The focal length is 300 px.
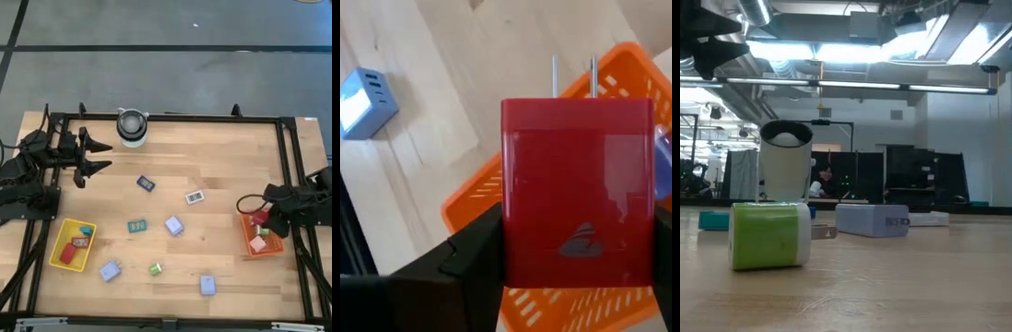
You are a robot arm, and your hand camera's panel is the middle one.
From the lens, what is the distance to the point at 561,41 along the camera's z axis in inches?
8.10

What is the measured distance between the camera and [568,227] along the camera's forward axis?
83 millimetres

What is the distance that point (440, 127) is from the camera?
10.76 inches

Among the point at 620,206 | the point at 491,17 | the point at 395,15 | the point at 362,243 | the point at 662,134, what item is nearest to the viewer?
the point at 620,206

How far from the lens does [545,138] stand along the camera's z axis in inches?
3.28

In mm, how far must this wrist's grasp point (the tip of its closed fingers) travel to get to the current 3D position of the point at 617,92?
82

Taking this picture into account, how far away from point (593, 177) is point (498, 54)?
0.18 meters

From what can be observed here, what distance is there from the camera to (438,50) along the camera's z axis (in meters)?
0.27

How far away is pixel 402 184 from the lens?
304mm

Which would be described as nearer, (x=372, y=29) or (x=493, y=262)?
(x=493, y=262)

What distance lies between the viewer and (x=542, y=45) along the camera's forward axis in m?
0.21

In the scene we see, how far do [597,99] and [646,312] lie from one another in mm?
99

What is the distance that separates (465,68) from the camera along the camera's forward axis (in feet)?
0.83

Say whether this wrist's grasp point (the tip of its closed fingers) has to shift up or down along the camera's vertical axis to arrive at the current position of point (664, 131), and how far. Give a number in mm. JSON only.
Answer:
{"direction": "up", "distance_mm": 37}

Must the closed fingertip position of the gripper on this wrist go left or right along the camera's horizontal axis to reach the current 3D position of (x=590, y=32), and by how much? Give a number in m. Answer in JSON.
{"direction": "right", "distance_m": 0.030}

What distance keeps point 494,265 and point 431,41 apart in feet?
0.79

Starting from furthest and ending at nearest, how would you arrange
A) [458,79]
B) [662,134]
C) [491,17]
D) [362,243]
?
[362,243] > [458,79] > [491,17] > [662,134]

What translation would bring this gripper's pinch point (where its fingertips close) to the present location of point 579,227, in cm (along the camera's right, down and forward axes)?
(-0.6, -0.1, -2.4)

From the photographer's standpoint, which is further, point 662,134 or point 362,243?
point 362,243

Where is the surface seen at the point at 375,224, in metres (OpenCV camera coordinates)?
(-0.133, 0.060, 0.330)

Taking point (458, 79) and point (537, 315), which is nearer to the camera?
point (537, 315)

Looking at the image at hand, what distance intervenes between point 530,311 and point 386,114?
0.22 metres

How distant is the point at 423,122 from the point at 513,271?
0.729 ft

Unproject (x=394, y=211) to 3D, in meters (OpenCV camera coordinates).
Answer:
(-0.109, 0.045, 0.313)

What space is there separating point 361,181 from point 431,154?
4.17 inches

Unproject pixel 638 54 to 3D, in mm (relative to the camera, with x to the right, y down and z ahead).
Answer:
(60, -51, 128)

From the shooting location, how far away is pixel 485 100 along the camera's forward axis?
0.803 feet
